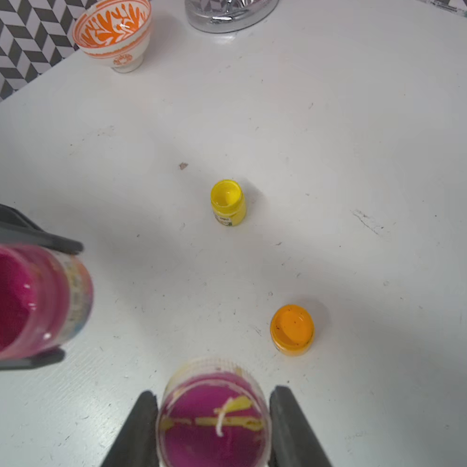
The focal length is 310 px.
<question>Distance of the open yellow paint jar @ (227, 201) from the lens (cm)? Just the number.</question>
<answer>31.1</answer>
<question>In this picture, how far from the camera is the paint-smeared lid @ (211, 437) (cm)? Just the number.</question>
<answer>9.0</answer>
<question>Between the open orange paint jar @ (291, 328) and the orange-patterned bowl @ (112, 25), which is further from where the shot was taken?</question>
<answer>orange-patterned bowl</answer>
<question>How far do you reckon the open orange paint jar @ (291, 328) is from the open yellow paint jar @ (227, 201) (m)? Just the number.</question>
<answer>0.125</answer>
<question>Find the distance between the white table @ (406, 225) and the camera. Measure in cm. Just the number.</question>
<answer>29.3</answer>
